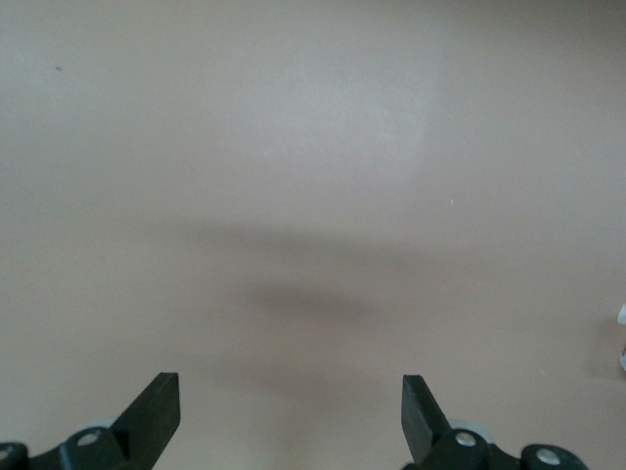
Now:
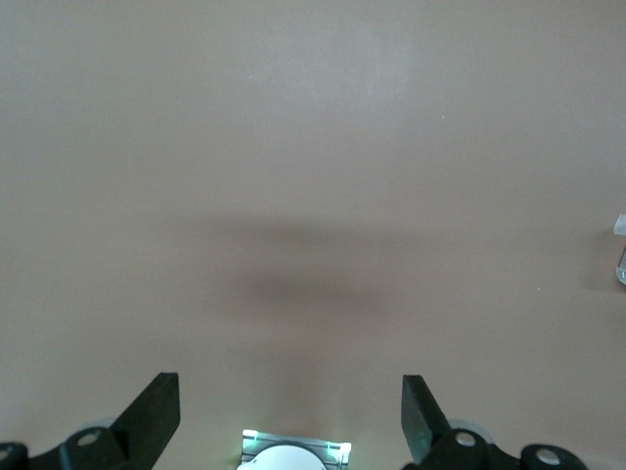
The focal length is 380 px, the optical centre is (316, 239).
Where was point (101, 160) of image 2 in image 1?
[112, 218]
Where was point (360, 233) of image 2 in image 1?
[364, 306]
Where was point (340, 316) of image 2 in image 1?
[340, 387]
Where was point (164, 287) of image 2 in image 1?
[164, 346]
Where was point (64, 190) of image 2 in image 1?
[72, 245]
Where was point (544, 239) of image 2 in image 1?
[548, 323]
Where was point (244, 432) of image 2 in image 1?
out of view
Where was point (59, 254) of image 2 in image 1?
[60, 306]
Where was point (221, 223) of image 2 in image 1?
[226, 288]
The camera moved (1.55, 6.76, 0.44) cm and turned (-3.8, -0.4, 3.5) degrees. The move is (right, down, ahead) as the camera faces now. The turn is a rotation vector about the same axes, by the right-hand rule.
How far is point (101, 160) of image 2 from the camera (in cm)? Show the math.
Match in image 1: (112, 218)
Lens distortion: small
Without the rotation = (112, 218) rotated by (3.8, 0.4, -3.5) degrees = (113, 205)
Disparity in y = 205 − 160 = 45 px
Pixels from centre = 205 − 239 = -34 px
Depth = (focal length × move down − pixels from centre × move ahead) ÷ disparity = (380 × 6.76 − (-34) × 0.44) ÷ 45 = (2568.8 − (-14.96)) ÷ 45 = 2583.76 ÷ 45 = 57.4 cm
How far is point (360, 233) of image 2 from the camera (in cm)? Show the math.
Match in image 1: (364, 306)
Lens distortion: small
Without the rotation = (364, 306) rotated by (3.8, 0.4, -3.5) degrees = (369, 277)
Disparity in y = 277 − 233 = 44 px
Pixels from centre = 277 − 239 = 38 px
Depth = (focal length × move down − pixels from centre × move ahead) ÷ disparity = (380 × 6.76 − 38 × 0.44) ÷ 44 = (2568.8 − 16.72) ÷ 44 = 2552.08 ÷ 44 = 58.0 cm
